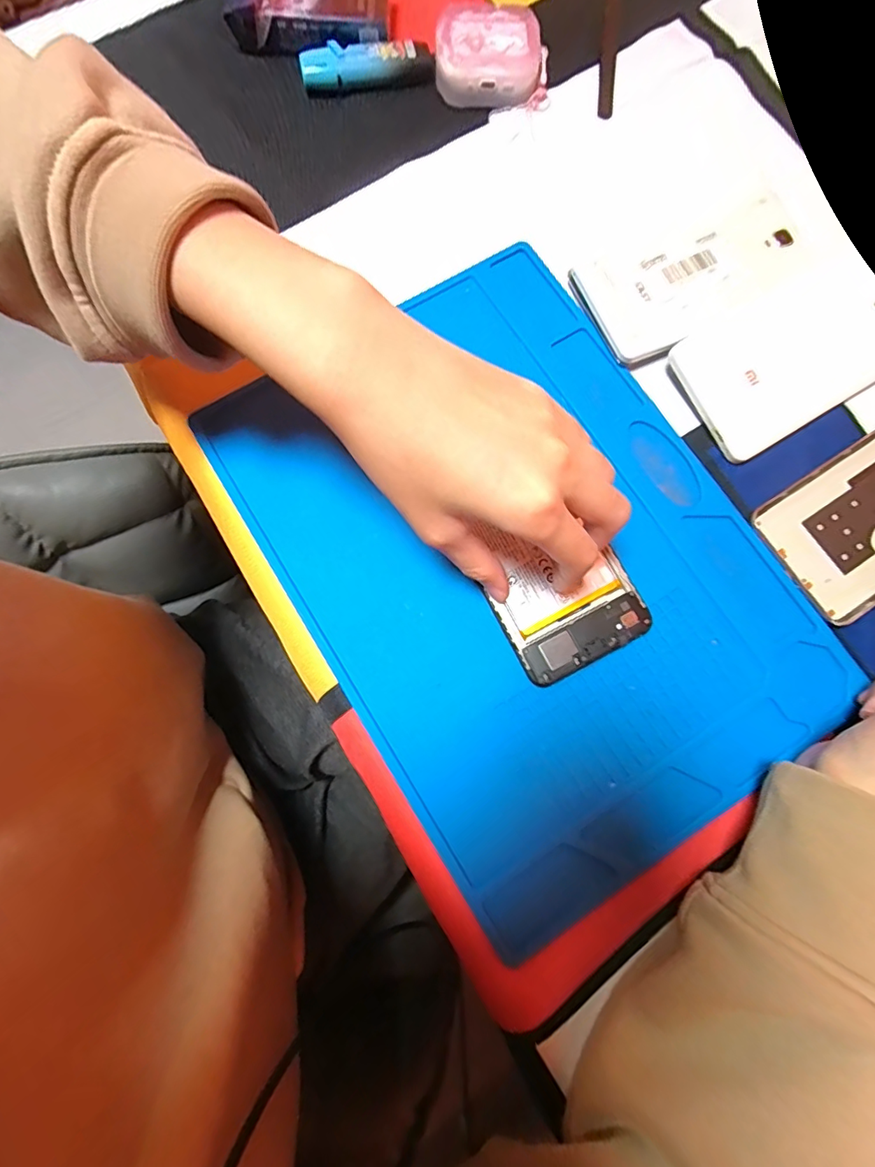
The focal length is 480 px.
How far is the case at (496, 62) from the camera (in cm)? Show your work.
Edges: (483, 0), (483, 109)
Physical size across the view: about 7.1 cm
Size in the image = 109 - 0 = 109 px
Depth = focal length * physical size / size in the image = 480 * 7.1 / 109 = 31.3 cm
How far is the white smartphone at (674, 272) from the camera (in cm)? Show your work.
Edges: (592, 321), (799, 229)
Physical size across the view: about 13.4 cm
Size in the image = sqrt((799 - 592)^2 + (321 - 229)^2) = 227 px
Depth = focal length * physical size / size in the image = 480 * 13.4 / 227 = 28.3 cm
